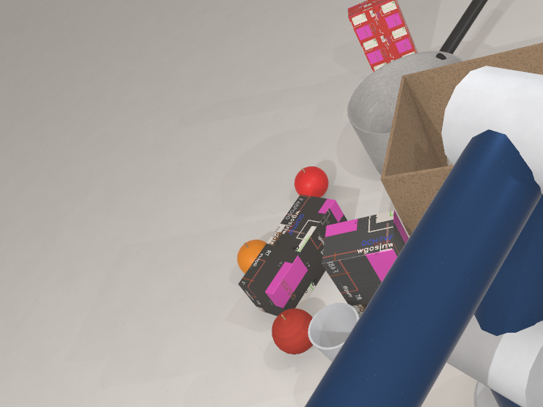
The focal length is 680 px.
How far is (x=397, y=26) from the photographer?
1.22 m

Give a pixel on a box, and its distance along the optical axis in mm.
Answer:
(292, 257), 1007 mm

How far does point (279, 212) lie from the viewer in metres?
1.21

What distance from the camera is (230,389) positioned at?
3.222 feet

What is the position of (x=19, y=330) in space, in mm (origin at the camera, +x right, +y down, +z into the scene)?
(-491, 248, 1327)

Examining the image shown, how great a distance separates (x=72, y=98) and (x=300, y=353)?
53.16 inches

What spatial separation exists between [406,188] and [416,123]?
173mm

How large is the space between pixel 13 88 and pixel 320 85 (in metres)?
1.34

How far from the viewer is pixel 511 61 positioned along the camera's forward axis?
0.87 meters

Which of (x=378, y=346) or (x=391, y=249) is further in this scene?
(x=391, y=249)

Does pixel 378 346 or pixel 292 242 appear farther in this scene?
pixel 292 242

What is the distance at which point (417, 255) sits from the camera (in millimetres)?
528

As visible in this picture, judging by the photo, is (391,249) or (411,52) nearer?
(391,249)

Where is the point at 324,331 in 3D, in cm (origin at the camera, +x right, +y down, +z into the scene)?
(7.0, 16.9, 89.4)

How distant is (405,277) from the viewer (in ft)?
1.71

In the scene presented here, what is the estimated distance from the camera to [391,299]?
518 mm

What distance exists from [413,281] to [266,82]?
109.5 cm

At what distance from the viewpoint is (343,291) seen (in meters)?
0.87
